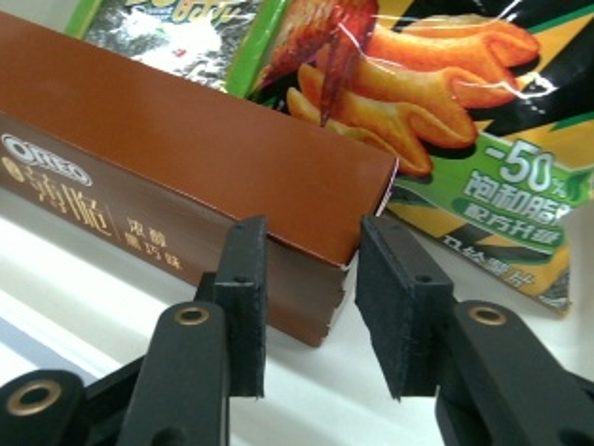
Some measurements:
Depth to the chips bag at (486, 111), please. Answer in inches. 5.0 in
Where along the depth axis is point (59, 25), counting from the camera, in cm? 20.9 cm
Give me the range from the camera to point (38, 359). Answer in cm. 12.9 cm
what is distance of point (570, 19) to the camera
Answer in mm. 117 mm
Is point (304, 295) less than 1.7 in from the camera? No
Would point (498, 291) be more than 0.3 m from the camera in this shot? No
